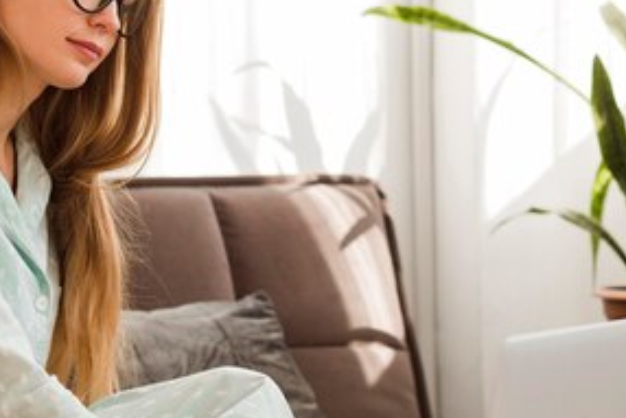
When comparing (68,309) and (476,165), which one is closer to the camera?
(68,309)

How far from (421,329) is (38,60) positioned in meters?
1.89

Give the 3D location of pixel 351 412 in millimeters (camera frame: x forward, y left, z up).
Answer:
(2964, -63, -336)

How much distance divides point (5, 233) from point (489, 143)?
1751mm

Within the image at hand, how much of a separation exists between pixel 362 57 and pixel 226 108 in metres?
0.35

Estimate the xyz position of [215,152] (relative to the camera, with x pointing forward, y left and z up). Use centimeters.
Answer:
(345, 19, 11)

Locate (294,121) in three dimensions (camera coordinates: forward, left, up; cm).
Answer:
(354, 4, 17)

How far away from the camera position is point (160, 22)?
6.94ft

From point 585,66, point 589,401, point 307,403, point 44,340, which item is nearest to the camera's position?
point 589,401

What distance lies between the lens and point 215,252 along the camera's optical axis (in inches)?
116

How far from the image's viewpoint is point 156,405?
1.86 meters

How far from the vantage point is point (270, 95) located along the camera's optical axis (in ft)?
11.5

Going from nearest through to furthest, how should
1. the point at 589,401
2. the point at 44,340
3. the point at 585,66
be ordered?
the point at 589,401, the point at 44,340, the point at 585,66

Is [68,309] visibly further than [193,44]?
No

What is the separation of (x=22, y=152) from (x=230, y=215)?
3.13 ft

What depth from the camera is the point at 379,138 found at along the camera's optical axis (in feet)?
12.2

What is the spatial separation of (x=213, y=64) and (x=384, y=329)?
671 millimetres

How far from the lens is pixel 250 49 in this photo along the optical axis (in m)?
3.49

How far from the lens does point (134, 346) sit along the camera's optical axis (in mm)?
2624

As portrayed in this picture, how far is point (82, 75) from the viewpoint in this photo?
1.99 m

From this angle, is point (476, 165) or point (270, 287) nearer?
point (270, 287)

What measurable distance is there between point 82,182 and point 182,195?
0.85m

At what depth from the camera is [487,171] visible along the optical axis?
358 centimetres
